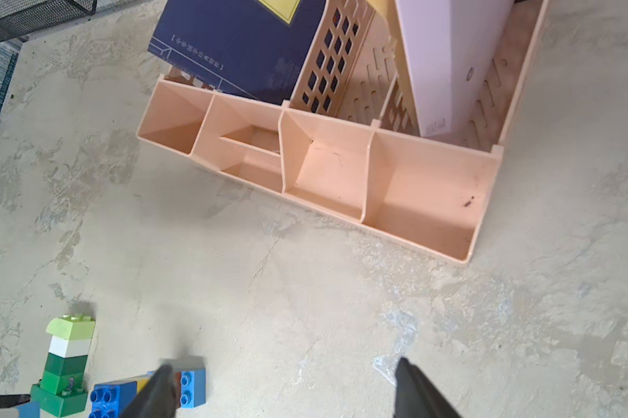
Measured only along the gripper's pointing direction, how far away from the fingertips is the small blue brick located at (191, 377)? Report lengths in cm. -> Around 17.8 cm.
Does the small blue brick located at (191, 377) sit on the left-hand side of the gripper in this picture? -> Yes.
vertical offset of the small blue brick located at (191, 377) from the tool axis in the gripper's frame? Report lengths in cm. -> Down: 22.6 cm.
